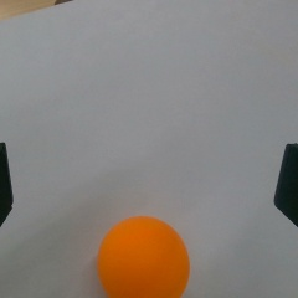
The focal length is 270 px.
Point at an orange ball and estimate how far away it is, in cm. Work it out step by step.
Pixel: (143, 257)
Edges: (97, 257), (188, 257)
Size in pixels = 188 - 97 = 91 px
Physical size ~ 3.8 cm
Distance = focal length * physical size / size in pixels = 270 * 3.8 / 91 = 11.3 cm
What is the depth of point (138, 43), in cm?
23.5
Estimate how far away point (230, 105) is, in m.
0.207
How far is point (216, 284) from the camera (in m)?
0.135
